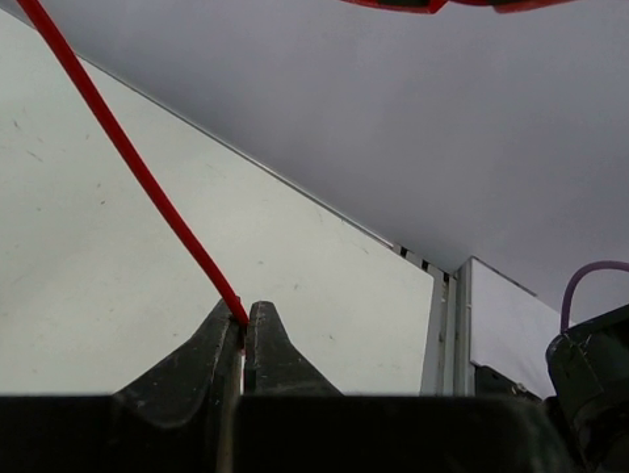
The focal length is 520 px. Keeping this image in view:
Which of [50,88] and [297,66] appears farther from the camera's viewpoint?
[297,66]

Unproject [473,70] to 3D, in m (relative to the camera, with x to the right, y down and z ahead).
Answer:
(0.162, -0.170, 0.550)

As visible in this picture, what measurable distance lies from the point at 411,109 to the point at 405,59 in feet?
0.17

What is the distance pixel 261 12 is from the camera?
1.857 feet

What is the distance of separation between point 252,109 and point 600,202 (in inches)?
15.73

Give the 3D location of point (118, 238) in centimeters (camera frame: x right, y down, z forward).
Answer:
(-14.9, 0.1, 38.2)

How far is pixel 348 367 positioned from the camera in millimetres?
404

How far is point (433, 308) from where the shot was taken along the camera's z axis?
548 mm

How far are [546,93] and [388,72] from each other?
160 mm

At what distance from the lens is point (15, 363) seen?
0.27 metres

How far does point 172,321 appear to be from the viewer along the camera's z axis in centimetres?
34.9

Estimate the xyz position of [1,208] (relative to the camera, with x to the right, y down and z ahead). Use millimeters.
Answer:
(-221, -20, 346)

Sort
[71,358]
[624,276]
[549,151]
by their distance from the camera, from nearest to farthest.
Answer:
[71,358], [549,151], [624,276]

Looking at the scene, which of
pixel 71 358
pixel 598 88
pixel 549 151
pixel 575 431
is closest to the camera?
pixel 71 358

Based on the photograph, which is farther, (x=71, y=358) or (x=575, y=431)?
(x=575, y=431)

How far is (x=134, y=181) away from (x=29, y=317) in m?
0.18

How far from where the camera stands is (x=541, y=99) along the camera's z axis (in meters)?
0.55

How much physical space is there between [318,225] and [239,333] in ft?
1.40

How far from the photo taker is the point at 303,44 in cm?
57.2

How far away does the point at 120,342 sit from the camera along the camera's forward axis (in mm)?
314

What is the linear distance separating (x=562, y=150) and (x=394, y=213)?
188 millimetres

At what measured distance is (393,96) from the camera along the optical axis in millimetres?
577

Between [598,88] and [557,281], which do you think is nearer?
[598,88]
